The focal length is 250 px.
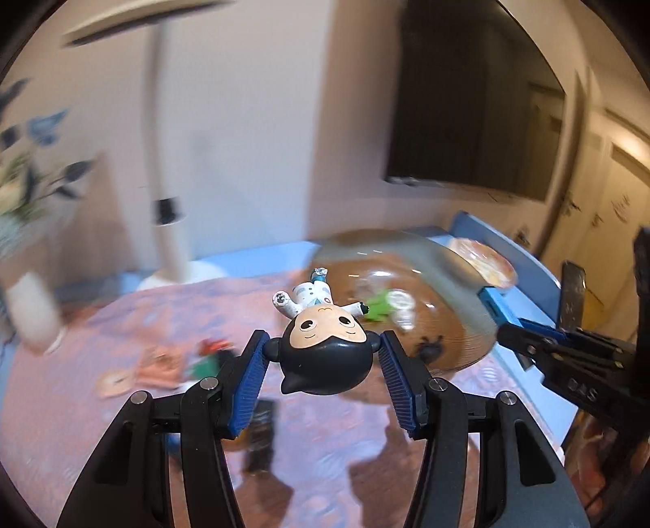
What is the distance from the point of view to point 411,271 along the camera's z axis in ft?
1.351

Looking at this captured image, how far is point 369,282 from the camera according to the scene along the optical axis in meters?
0.377

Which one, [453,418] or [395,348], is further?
[395,348]

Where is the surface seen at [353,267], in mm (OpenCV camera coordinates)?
(47, -6, 377)

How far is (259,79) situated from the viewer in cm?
29.2

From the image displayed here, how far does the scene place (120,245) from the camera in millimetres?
336

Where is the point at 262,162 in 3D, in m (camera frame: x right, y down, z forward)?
(-0.099, -0.181, 0.378)

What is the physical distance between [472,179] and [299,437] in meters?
0.570

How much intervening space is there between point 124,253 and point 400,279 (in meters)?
0.493

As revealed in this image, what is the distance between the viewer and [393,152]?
0.351 metres

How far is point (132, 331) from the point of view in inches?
9.91

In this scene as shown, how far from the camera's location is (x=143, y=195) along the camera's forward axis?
316 mm

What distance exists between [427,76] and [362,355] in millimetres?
426

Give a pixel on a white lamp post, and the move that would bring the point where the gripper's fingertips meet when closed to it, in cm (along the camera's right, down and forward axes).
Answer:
[162, 195], offset (-20.6, -13.3, 13.4)

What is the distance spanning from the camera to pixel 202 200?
1.217 ft

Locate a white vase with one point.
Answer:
(35,313)

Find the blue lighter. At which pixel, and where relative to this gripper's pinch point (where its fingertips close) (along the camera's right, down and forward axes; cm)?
[493,301], offset (13.6, -1.1, 3.2)

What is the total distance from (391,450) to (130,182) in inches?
19.68

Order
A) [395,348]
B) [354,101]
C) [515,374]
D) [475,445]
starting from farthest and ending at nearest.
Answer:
[354,101] > [515,374] > [475,445] > [395,348]

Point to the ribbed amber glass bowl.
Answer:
[455,345]
